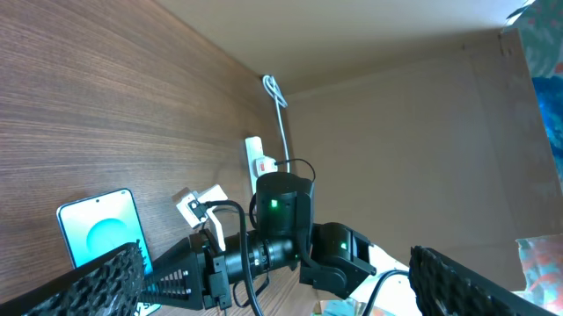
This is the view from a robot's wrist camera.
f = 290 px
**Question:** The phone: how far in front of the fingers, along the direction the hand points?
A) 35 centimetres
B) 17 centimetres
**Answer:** B

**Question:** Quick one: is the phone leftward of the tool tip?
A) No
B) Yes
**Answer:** B

